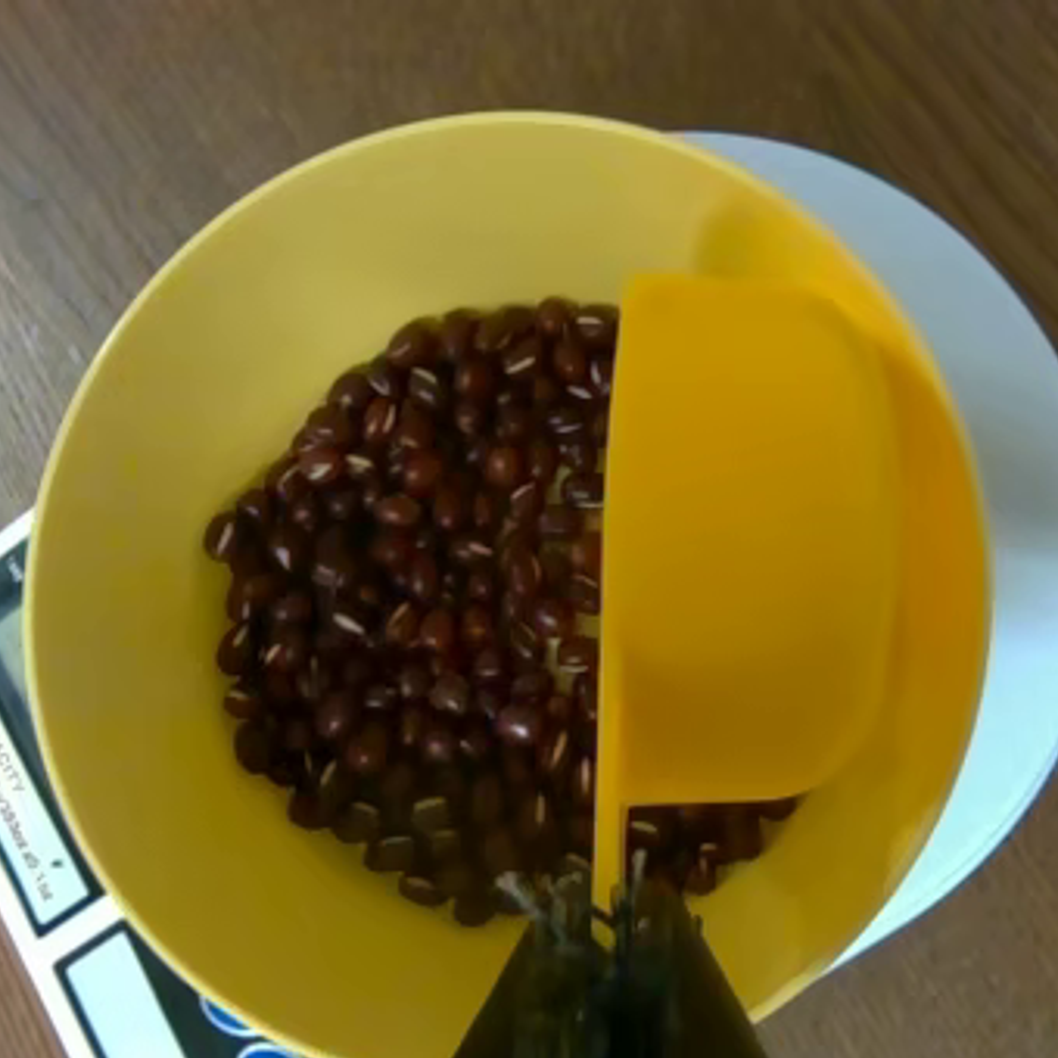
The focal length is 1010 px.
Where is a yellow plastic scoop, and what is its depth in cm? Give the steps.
Position in the image: (748, 611)
Endpoints: (742, 797), (762, 280)
Apparent size = √((762 - 742)² + (797 - 280)²) = 517 px
True size ≈ 6.0 cm
Depth = focal length × true size / apparent size = 1010 × 6.0 / 517 = 11.7 cm
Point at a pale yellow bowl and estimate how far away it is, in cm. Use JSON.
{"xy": [499, 206], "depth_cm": 13.9}
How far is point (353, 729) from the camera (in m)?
0.148
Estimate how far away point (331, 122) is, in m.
0.228
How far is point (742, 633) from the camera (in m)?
0.113
